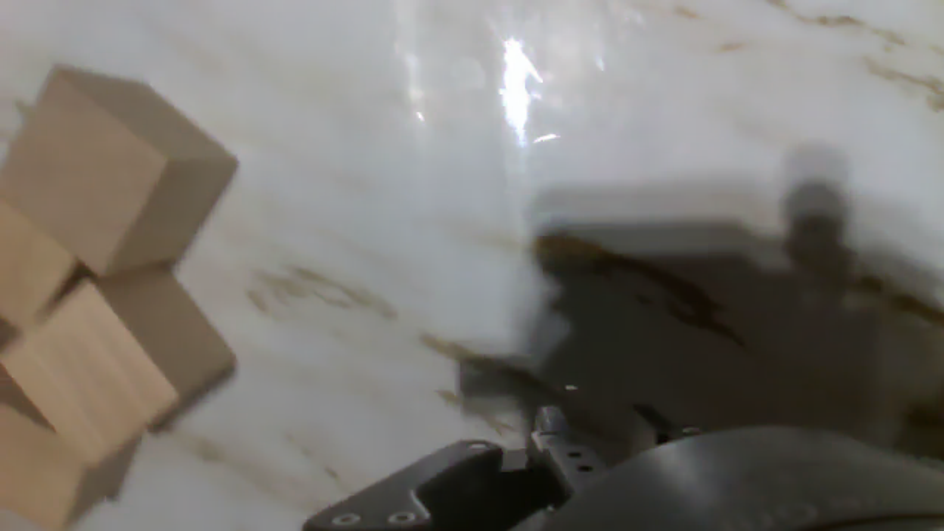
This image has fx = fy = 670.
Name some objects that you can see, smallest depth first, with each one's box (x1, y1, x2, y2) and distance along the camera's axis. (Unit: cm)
1. wooden block: [0, 66, 237, 276], 27.0 cm
2. wooden block: [0, 280, 178, 457], 28.9 cm
3. wooden block: [0, 201, 83, 329], 29.2 cm
4. wooden block: [97, 267, 236, 407], 30.8 cm
5. wooden block: [0, 406, 140, 530], 30.9 cm

